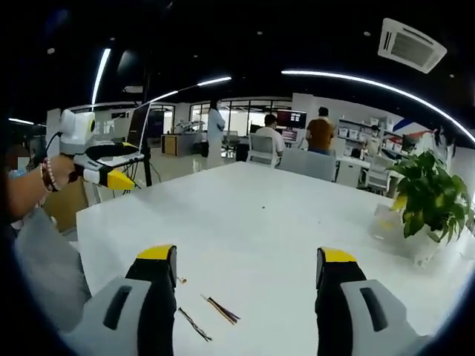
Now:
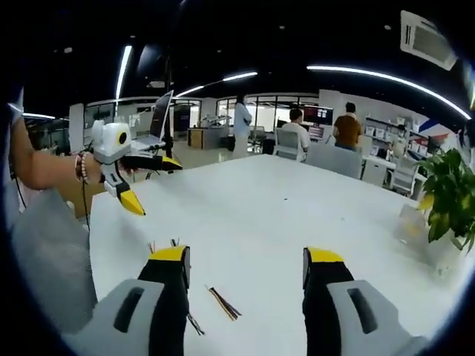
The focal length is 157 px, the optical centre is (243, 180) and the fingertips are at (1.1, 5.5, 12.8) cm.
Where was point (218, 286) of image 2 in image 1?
[214, 295]
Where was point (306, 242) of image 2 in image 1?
[291, 245]
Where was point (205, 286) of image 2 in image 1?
[203, 296]
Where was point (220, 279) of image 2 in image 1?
[215, 286]
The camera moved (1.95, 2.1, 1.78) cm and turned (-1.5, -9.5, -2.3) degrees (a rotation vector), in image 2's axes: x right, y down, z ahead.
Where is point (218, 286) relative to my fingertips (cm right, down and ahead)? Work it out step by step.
In image 1: (214, 295)
Lens distortion: too large to triangulate
Depth by eye ≈ 21.4 cm
Right of the camera ≈ -4.1 cm
Down from the camera ≈ 17.5 cm
Offset = (right, down, depth) - fingertips = (-4.1, 17.5, 21.4) - (1.1, 5.5, 12.8) = (-5.2, 12.0, 8.6) cm
Between the fingers? no
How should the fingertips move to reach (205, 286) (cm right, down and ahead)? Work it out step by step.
In image 1: (203, 296)
Lens distortion: too large to triangulate
Depth by eye ≈ 21.0 cm
Right of the camera ≈ -6.2 cm
Down from the camera ≈ 17.5 cm
Offset = (right, down, depth) - fingertips = (-6.2, 17.5, 21.0) - (1.1, 5.5, 12.8) = (-7.3, 12.0, 8.2) cm
Between the fingers? no
